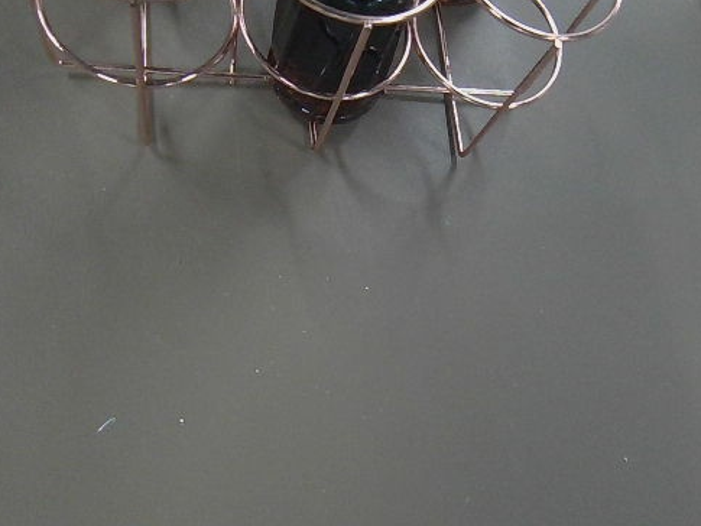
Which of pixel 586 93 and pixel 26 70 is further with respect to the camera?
pixel 586 93

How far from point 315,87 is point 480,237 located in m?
0.128

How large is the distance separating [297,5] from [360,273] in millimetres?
137

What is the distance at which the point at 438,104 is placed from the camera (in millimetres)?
414

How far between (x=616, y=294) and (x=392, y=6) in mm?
221

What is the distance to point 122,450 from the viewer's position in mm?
313

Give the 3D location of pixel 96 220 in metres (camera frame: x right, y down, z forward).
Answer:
(-0.126, -0.021, 0.342)

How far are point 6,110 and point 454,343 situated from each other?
25.9 centimetres

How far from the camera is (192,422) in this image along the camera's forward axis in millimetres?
324

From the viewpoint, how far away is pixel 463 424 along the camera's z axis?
35.6 centimetres

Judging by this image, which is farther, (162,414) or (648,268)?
(648,268)

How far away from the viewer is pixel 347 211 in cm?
37.7

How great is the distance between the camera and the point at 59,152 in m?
0.348

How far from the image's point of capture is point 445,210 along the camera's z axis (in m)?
0.393

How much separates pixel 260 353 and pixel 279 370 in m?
0.013

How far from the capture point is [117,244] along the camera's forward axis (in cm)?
34.1

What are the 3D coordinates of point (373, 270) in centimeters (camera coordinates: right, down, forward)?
(1.3, 0.4, 37.0)

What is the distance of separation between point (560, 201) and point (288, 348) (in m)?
0.194

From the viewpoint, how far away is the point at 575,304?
395 mm

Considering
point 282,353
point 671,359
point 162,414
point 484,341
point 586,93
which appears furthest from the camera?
point 586,93

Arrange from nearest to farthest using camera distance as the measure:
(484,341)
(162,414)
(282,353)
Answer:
(162,414) → (282,353) → (484,341)

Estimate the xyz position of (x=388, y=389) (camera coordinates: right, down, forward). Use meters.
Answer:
(0.020, 0.067, 0.352)
